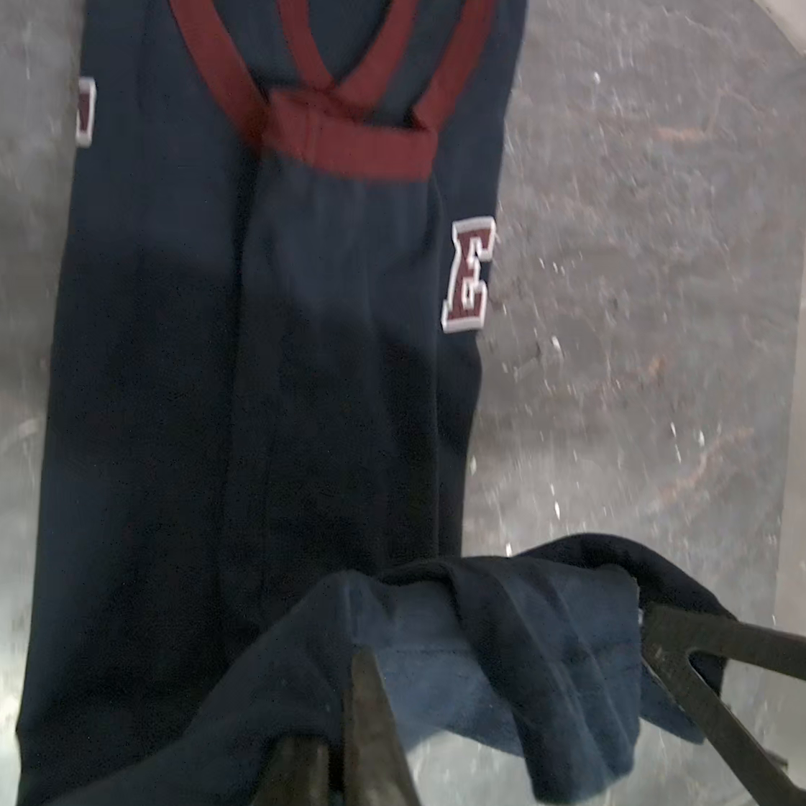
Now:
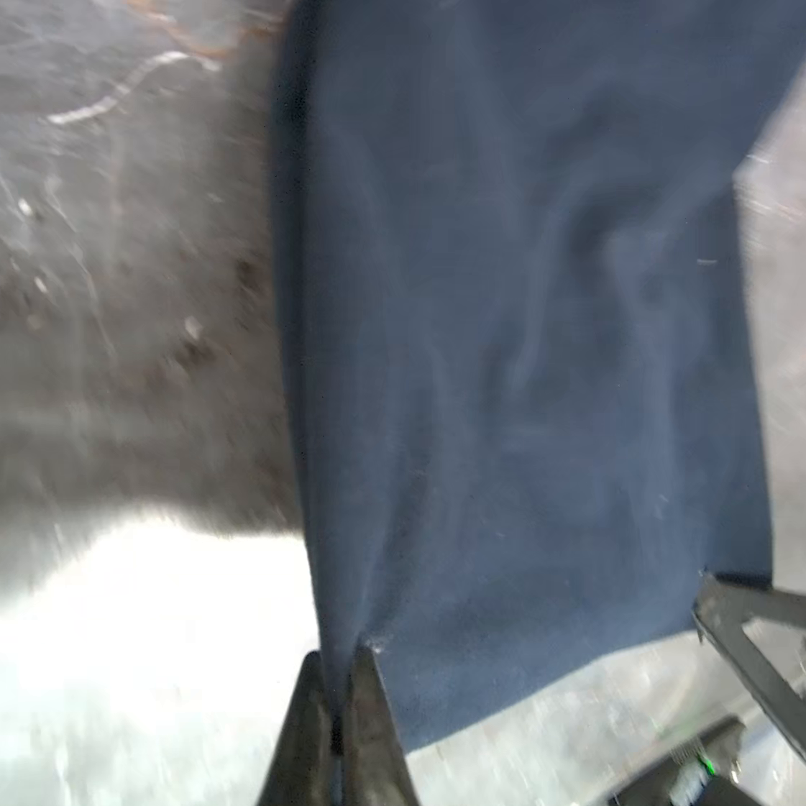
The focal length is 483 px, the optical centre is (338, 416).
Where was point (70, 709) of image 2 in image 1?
out of view
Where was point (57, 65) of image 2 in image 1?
out of view
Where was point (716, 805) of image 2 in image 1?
out of view
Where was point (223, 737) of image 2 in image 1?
out of view
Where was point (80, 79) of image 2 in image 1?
out of view
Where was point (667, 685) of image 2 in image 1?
out of view
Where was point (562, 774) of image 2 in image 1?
out of view
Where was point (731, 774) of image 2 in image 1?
out of view
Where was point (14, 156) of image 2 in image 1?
out of view
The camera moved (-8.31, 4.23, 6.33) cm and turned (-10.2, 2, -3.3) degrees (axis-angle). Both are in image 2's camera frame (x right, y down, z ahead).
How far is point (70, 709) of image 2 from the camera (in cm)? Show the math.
In image 1: out of view, so can't triangulate
Depth by eye ~ 12.8 cm
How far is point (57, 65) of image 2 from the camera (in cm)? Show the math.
In image 1: out of view, so can't triangulate
Depth by eye ~ 10.2 cm
